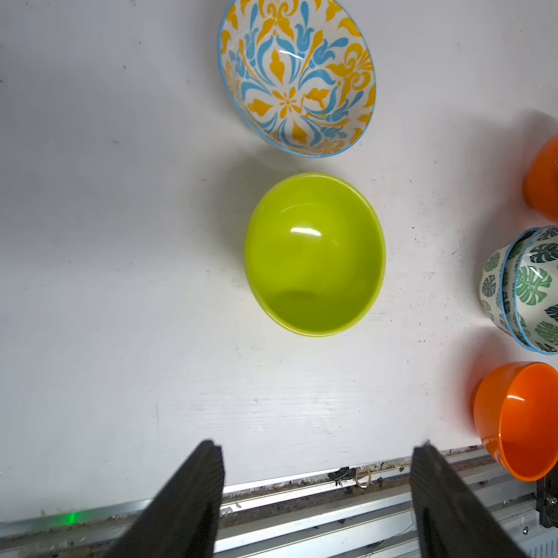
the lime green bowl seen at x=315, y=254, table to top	54 millimetres
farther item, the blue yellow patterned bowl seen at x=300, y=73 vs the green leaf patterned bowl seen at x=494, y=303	The green leaf patterned bowl
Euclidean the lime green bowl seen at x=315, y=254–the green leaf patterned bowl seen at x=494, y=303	191 millimetres
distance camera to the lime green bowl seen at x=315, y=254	276 millimetres
